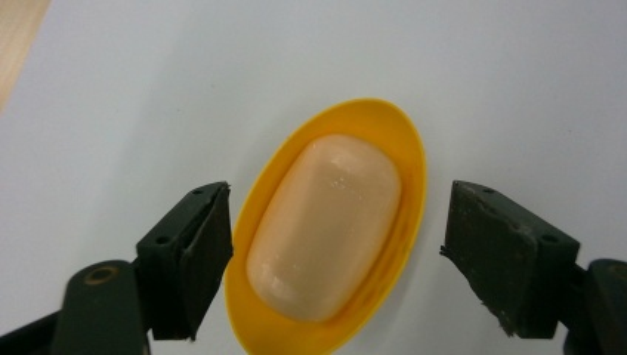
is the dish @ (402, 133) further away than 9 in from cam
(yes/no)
no

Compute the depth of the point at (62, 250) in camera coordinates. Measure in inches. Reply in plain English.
The estimated depth of the point at (62, 250) from the camera is 9.2 in.

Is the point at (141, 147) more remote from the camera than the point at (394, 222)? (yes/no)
yes

